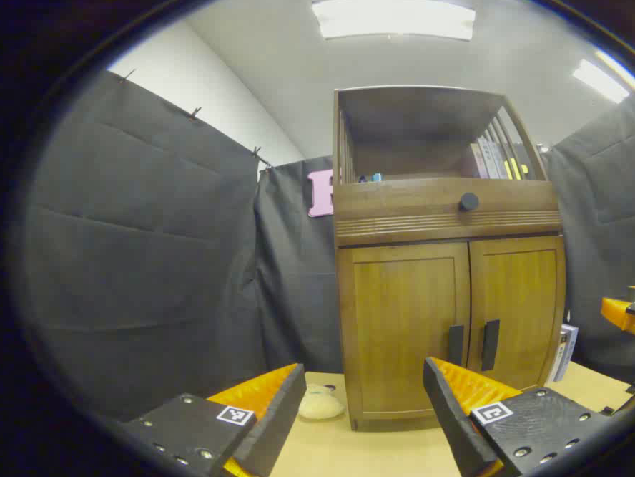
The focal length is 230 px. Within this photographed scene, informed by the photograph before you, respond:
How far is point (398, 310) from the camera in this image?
350 mm

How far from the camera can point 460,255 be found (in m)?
0.328

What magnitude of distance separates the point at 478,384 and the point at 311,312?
0.901 metres

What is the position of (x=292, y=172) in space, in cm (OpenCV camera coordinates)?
(-14.5, -39.8, 118.5)

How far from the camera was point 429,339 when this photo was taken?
323 mm

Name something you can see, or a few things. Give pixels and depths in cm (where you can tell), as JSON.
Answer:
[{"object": "shoe cabinet", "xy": [447, 258], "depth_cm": 33.6}, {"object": "pale wooden table", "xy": [365, 458]}, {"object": "round dark knob", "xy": [469, 201], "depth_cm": 31.7}]

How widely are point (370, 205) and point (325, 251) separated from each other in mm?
591

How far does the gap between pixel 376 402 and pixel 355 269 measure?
1.048 ft

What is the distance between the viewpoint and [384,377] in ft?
1.113

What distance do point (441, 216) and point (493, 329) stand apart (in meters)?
0.245

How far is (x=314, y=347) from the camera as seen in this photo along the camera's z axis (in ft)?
2.925

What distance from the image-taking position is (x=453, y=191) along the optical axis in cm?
35.2

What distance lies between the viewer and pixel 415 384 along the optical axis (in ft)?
1.044

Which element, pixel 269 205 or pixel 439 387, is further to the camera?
pixel 269 205

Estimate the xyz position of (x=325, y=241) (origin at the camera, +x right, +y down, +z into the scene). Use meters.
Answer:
(0.035, 0.012, 0.989)

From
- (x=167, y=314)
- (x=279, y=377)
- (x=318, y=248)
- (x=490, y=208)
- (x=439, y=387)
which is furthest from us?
(x=318, y=248)

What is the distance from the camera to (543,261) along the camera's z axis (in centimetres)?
25.2

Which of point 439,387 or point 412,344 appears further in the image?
point 412,344
